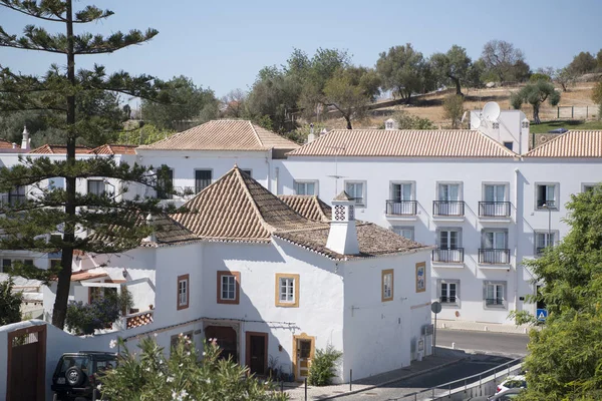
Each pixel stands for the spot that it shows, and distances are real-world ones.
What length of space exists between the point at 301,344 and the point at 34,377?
10.5m

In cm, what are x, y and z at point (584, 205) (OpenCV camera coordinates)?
(944, 15, 3619)

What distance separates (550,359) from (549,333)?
1.64 meters

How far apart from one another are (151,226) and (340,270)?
7.14 meters

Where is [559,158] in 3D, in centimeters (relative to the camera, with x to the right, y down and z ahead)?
(1282, -207, 5394)

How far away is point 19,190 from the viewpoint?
49.8m

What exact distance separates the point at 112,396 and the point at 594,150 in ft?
131

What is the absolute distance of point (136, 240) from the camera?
3516 centimetres

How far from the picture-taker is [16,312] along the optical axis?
116 feet

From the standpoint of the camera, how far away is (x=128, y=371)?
18.6 metres

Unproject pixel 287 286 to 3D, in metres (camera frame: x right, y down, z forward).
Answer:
(-0.49, 3.09, 39.19)

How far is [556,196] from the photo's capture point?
5416 cm

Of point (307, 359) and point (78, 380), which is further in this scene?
point (307, 359)

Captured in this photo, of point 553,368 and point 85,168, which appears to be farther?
point 85,168

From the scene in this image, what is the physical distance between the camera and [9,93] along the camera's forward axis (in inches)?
1372

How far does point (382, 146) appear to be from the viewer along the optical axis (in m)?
57.0

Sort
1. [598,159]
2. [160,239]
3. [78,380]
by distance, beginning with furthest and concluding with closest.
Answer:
[598,159] > [160,239] > [78,380]

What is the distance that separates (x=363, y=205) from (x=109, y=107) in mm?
22631

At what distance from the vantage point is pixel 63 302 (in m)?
34.8

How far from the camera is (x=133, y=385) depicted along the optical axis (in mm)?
18609

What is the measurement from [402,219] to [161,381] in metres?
38.5

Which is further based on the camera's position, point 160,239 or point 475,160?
point 475,160

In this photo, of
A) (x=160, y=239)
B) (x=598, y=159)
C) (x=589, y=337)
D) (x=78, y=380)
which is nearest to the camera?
(x=589, y=337)
